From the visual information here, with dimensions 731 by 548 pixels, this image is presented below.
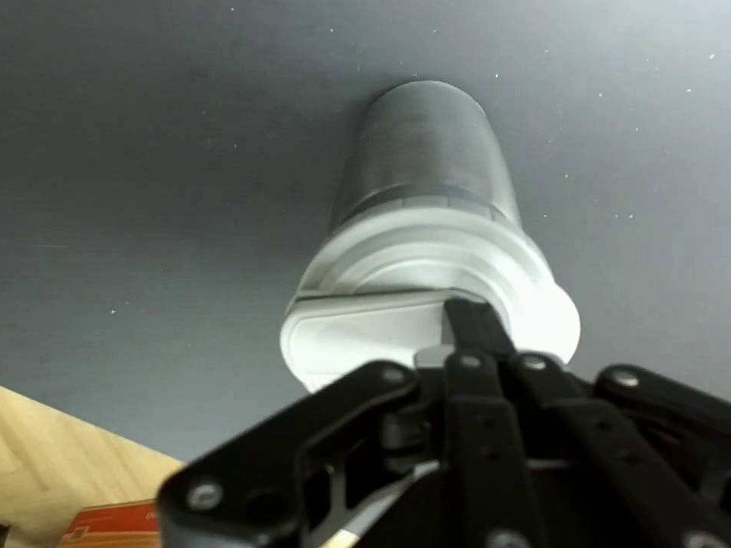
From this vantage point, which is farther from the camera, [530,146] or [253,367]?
[253,367]

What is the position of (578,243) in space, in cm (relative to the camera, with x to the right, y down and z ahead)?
(15.9, -2.3, 41.7)

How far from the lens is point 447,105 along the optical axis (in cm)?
32.7

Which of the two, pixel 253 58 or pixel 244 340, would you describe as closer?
pixel 253 58

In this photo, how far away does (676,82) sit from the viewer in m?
0.364

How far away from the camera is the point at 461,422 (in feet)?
0.319

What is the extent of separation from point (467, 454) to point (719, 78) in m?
0.380

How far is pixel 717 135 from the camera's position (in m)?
0.376

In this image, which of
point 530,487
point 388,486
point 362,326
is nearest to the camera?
point 530,487

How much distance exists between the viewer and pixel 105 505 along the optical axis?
1.655m

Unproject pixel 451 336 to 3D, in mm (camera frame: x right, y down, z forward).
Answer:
(23, 16, 148)

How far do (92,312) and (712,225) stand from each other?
1.611 ft

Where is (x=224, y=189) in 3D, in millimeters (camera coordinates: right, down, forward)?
(-105, -63, 417)

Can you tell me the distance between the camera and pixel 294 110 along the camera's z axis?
0.388m

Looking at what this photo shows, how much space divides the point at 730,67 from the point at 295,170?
11.63 inches

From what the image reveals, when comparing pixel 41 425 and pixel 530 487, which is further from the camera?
pixel 41 425

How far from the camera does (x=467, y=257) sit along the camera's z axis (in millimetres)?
178

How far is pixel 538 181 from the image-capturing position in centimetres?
39.9

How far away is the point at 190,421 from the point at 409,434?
442 mm

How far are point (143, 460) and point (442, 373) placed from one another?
5.379ft

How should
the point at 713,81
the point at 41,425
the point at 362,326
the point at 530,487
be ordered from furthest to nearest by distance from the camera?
the point at 41,425 → the point at 713,81 → the point at 362,326 → the point at 530,487

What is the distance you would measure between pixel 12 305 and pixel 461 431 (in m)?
0.492

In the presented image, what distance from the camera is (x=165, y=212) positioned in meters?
0.429
